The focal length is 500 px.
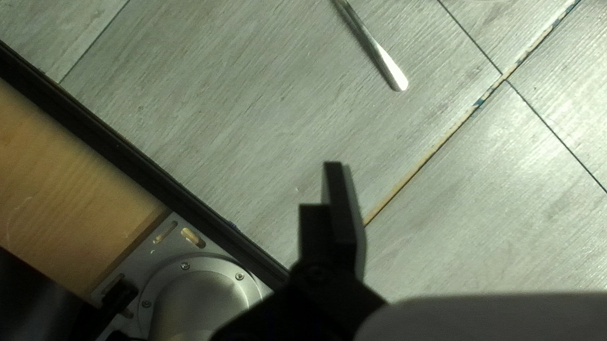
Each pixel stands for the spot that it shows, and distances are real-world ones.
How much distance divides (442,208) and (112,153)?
33.7 cm

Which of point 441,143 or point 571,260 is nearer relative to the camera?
point 441,143

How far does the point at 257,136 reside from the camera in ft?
1.57

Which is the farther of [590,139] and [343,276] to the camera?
[590,139]

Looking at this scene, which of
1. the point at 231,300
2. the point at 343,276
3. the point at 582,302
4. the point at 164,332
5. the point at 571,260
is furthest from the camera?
the point at 571,260

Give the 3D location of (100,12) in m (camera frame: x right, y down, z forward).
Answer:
(-0.175, -0.136, 0.426)

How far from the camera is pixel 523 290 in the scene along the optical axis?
1.892 ft

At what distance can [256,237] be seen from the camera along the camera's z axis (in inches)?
19.85

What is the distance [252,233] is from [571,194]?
0.35m

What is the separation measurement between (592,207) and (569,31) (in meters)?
0.20

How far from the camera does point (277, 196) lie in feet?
1.63

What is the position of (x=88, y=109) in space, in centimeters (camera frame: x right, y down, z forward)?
(-19.5, -5.5, 44.5)

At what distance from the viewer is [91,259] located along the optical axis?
480 millimetres

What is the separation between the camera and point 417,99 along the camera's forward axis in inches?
19.55

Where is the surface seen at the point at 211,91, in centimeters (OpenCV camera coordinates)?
(-8.5, -7.3, 46.0)

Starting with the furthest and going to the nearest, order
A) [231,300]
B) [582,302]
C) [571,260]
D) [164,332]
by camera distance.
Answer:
[571,260], [231,300], [164,332], [582,302]

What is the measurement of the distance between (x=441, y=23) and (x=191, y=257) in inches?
13.15

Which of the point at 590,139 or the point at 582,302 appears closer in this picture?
the point at 582,302

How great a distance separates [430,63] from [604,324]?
0.44m

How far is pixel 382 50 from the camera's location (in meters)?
0.48

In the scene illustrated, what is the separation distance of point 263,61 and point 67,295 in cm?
63.7

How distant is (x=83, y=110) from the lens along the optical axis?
0.44m

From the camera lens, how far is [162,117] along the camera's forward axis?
458 millimetres
